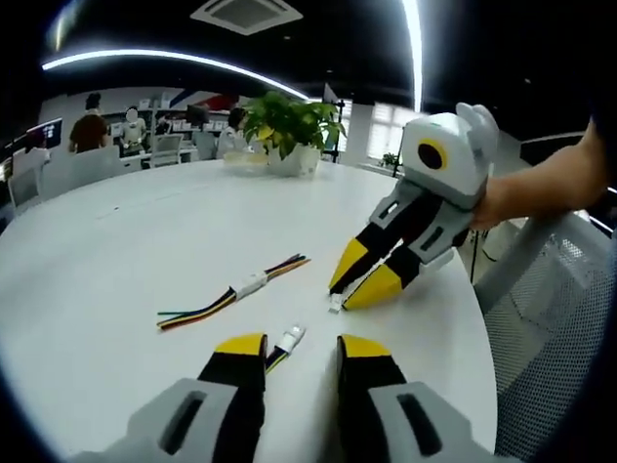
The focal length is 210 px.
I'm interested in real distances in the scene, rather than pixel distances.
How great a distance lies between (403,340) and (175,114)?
18.055 ft

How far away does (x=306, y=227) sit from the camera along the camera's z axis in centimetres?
30.8

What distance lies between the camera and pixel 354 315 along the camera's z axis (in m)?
0.154

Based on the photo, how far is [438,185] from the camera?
0.145 metres

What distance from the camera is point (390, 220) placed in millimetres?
172

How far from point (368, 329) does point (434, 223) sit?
0.335 ft

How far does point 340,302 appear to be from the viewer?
0.537 feet

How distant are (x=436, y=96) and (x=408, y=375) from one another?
4.983 m

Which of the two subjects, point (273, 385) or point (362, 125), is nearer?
point (273, 385)

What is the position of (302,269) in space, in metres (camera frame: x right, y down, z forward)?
(-0.006, 0.038, 0.206)

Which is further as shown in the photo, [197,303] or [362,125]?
[362,125]

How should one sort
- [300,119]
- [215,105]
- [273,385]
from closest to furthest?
[273,385] → [300,119] → [215,105]

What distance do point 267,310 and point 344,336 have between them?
0.067m

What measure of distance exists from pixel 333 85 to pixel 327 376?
210.57 inches

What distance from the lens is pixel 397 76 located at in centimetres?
296.2

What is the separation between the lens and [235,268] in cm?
18.9

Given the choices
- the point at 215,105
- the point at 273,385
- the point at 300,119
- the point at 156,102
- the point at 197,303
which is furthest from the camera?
the point at 215,105

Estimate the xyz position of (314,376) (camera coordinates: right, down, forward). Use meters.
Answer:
(0.004, 0.085, 0.100)

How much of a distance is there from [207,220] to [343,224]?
21.8 cm

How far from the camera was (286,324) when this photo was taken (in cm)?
13.6

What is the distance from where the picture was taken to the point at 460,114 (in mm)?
119

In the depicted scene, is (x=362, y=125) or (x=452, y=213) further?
(x=362, y=125)

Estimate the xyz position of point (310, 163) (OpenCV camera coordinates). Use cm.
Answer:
(0.9, -23.7, 69.4)
